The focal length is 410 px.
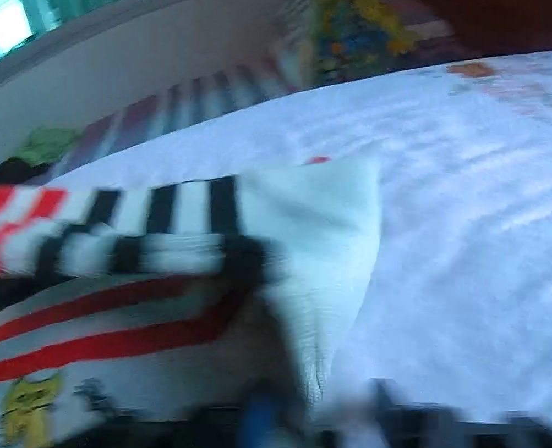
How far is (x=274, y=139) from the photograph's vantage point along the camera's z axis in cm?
37.9

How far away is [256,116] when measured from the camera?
17.29 inches

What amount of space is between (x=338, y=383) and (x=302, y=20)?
136.8 cm

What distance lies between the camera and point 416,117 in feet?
1.153

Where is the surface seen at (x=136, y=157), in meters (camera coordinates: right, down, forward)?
(-0.155, -0.077, 0.435)

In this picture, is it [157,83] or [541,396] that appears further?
[157,83]

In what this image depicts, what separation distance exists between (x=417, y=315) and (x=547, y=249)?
91mm

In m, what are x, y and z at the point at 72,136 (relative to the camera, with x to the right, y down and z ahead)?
(-0.846, -0.390, 1.535)

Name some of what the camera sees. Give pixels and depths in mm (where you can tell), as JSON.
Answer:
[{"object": "sleeve", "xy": [92, 234]}, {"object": "yellow cat", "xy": [29, 413], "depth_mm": 184}, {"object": "white bedsheet", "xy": [543, 216], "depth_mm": 215}]

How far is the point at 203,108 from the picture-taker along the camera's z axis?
4.438 ft

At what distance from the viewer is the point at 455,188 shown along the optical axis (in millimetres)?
256

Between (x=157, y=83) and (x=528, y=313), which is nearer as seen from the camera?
(x=528, y=313)

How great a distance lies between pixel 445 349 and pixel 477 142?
199 mm

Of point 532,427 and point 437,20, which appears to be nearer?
point 532,427

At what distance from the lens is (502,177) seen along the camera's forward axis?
0.833 feet

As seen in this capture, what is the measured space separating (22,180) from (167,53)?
2.630 feet

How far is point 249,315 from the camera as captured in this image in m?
0.198

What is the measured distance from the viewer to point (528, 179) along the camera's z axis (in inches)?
9.71
